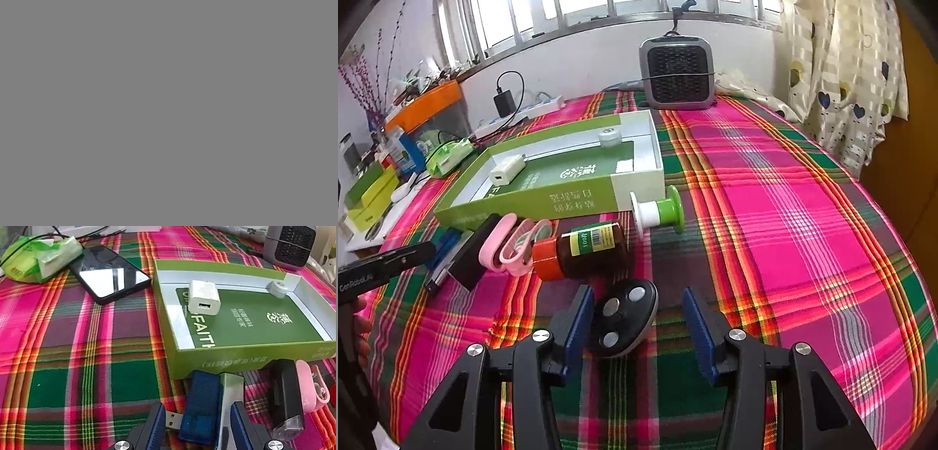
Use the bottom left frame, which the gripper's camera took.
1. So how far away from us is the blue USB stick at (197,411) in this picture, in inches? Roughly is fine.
Depth: 5 inches.
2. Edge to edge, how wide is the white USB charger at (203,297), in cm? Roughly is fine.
That'd be about 3 centimeters.
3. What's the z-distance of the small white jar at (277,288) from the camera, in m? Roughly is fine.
Approximately 0.27 meters.
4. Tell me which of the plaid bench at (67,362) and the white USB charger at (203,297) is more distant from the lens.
The white USB charger is deeper.
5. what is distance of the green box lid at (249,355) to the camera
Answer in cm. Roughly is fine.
Roughly 15 centimeters from the viewpoint.
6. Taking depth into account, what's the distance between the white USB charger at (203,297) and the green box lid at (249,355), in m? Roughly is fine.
About 0.08 meters apart.
